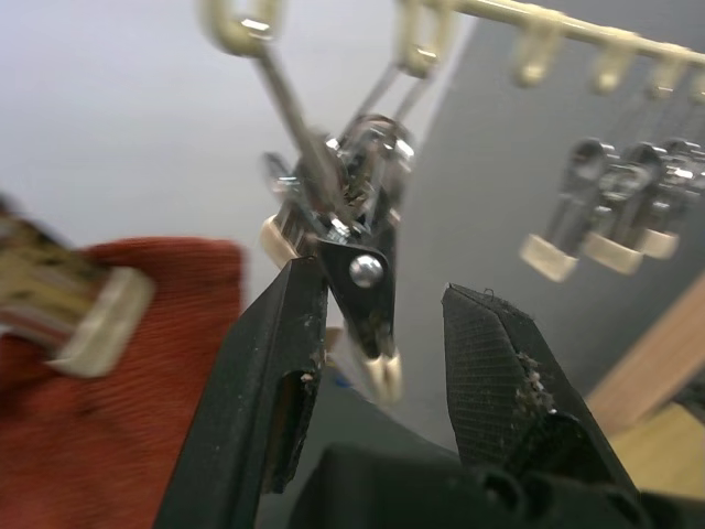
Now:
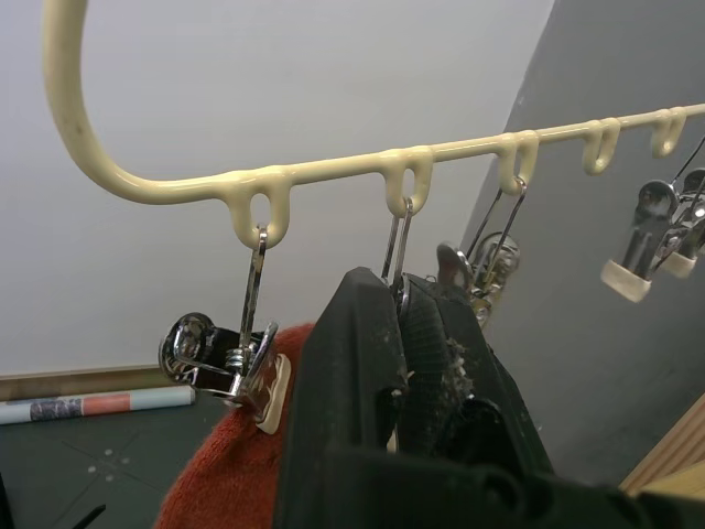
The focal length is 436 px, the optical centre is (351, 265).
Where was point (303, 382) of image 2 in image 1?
on the gripper
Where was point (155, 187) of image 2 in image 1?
moved
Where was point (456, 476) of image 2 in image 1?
on the gripper
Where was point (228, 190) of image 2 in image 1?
moved
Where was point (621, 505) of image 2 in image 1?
on the gripper
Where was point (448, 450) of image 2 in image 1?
on the gripper
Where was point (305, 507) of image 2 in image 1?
on the gripper
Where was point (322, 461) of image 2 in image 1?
on the gripper
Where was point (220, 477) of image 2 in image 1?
moved
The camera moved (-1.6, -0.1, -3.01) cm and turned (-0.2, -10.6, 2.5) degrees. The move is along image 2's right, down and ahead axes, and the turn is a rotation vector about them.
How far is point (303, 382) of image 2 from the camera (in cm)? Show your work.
Match in image 1: it moves with the camera, so can't triangulate
Depth: about 6.9 cm
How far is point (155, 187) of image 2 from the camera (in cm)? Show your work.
Match in image 1: it moved, so can't triangulate
Depth: about 9.9 cm
